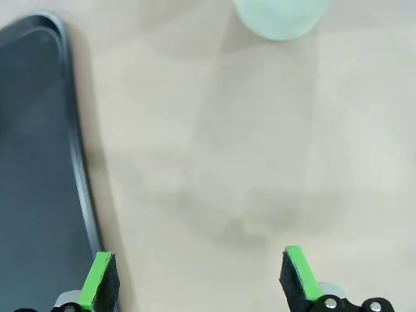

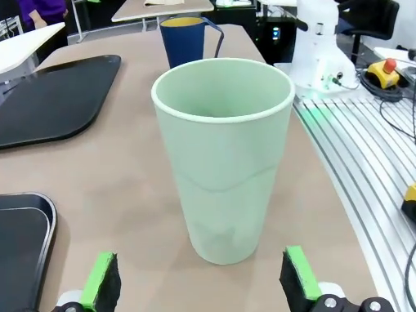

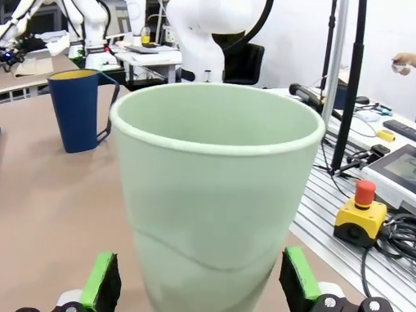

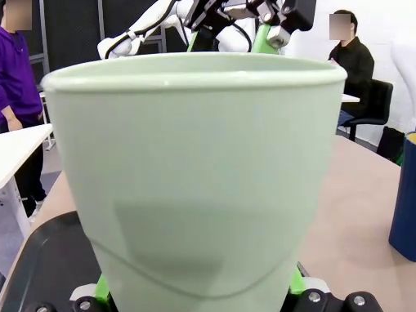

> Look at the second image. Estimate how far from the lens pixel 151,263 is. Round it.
About 26 centimeters
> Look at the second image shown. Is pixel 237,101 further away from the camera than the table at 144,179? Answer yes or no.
No
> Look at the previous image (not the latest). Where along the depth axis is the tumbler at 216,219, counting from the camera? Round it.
About 9 centimeters
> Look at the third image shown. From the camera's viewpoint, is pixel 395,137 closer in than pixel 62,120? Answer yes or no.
No
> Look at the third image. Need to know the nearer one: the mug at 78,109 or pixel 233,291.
Pixel 233,291
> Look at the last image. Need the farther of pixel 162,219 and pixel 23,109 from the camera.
Pixel 23,109
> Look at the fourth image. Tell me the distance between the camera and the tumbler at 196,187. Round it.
About 6 centimeters
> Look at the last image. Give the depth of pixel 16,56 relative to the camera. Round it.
About 151 centimeters
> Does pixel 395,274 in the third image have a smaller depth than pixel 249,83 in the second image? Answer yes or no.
No
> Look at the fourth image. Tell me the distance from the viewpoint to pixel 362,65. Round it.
About 204 centimeters
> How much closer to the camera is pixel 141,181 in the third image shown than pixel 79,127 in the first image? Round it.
14 centimeters
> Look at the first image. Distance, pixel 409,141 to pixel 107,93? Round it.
About 25 centimeters
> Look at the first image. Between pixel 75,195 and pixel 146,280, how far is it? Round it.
About 10 centimeters
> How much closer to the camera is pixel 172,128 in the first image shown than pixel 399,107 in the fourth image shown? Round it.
237 centimeters
